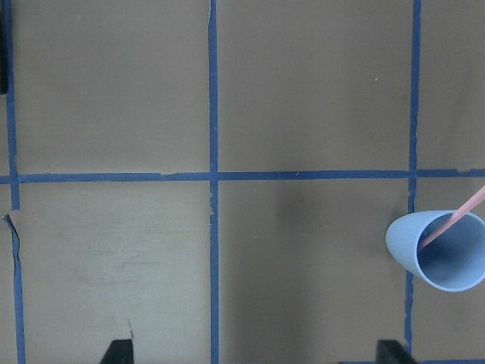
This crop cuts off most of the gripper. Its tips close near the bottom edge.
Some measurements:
Along the approach direction, how far is the pale-blue plastic cup at 455,261 past the fingertips? Give it in inches.

10.4

How far should you strafe to line up with the pale-blue plastic cup at 455,261? Give it in inches.

right: 9.5

